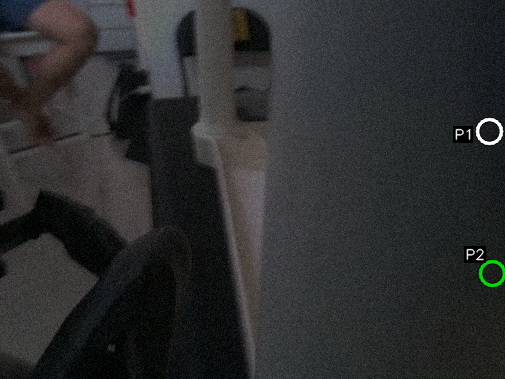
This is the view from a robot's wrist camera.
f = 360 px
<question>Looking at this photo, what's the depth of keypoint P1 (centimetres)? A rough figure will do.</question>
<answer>I'd say 7 centimeters.</answer>
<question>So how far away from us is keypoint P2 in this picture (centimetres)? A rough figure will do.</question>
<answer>8 centimeters, roughly.</answer>
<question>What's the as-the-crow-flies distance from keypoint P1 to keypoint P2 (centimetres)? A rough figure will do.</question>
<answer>3 centimeters</answer>
